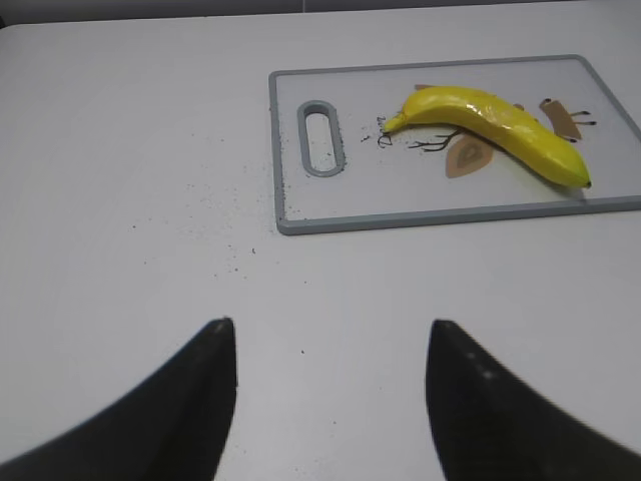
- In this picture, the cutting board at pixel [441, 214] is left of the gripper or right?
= right
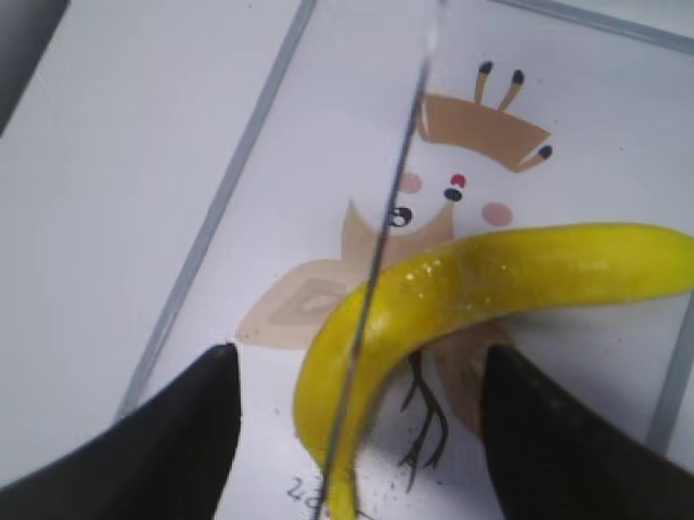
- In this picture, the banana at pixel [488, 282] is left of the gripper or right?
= right
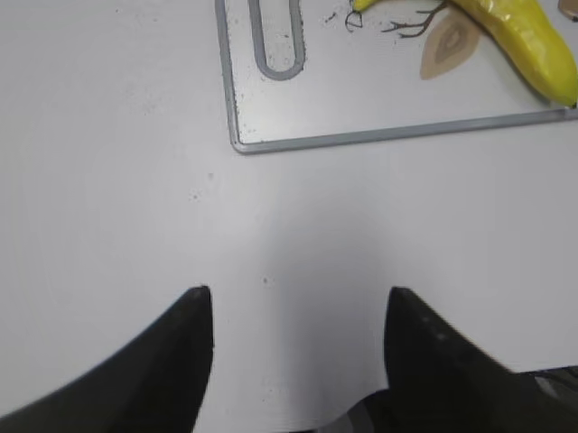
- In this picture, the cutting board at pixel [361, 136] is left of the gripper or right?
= right
